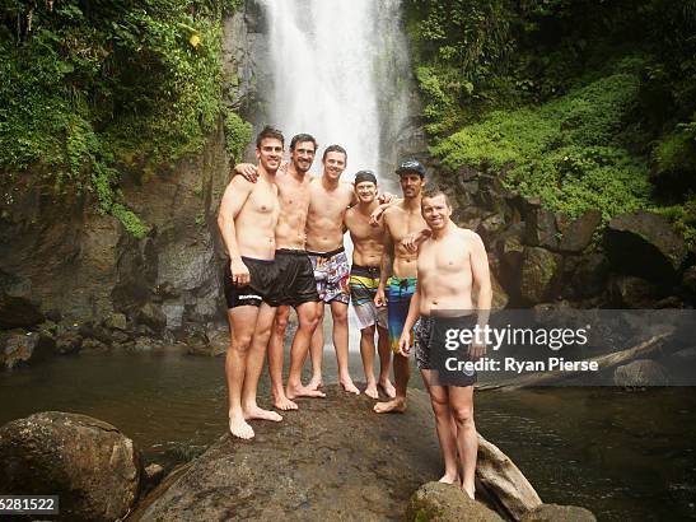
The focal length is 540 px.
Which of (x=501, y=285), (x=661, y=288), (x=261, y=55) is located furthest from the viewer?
(x=261, y=55)

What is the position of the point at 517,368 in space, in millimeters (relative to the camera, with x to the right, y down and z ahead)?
(3354, 2131, 10591)

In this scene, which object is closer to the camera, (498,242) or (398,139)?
(498,242)

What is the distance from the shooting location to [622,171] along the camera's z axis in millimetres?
12714

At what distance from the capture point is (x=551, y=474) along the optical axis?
6020mm

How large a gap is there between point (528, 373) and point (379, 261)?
19.1 feet

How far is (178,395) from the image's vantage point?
28.9 feet

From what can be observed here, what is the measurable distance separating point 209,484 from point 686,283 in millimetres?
8310

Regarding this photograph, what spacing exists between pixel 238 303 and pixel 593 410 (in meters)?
6.17

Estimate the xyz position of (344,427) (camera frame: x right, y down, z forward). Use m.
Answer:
(-0.03, 1.43, 4.62)

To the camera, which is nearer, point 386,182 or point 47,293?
point 47,293

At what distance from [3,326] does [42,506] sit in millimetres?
7744

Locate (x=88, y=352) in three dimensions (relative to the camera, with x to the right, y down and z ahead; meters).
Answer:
(-5.37, 1.88, 11.26)

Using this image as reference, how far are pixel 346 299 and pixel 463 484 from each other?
200 centimetres

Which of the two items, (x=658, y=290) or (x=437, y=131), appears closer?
(x=658, y=290)

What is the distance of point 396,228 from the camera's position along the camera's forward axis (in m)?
4.83

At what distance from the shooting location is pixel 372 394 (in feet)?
17.5

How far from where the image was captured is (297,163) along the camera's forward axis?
4.82m

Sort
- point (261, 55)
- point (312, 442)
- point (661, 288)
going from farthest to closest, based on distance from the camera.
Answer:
point (261, 55) > point (661, 288) > point (312, 442)

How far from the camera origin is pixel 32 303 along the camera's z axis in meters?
10.9

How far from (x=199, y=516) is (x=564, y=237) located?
1063 cm

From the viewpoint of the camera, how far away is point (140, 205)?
13.0 meters

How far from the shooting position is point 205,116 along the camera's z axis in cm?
1339
